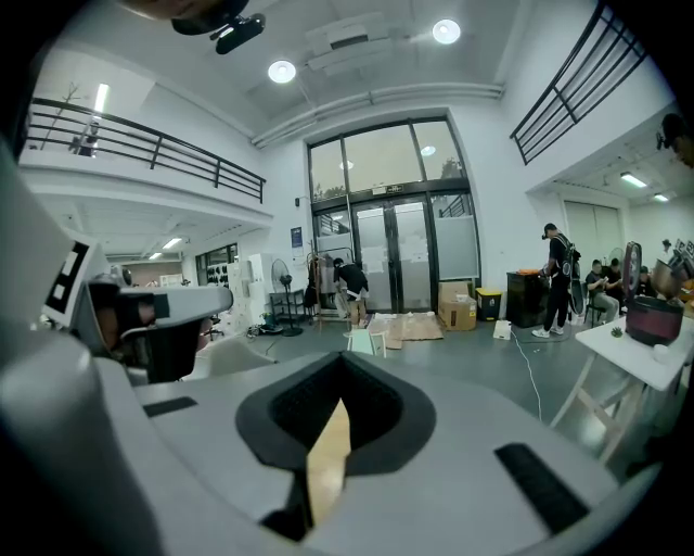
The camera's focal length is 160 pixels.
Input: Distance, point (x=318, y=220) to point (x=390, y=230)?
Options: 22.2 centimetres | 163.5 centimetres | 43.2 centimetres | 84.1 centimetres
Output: 163.5 centimetres
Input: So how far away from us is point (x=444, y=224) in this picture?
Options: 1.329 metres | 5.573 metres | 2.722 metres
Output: 2.722 metres
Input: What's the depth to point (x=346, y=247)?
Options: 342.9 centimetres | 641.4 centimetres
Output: 342.9 centimetres
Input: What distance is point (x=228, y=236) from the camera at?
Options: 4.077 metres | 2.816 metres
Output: 4.077 metres
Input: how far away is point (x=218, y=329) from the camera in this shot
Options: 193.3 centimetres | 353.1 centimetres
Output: 353.1 centimetres
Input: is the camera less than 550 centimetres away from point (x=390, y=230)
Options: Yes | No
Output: Yes
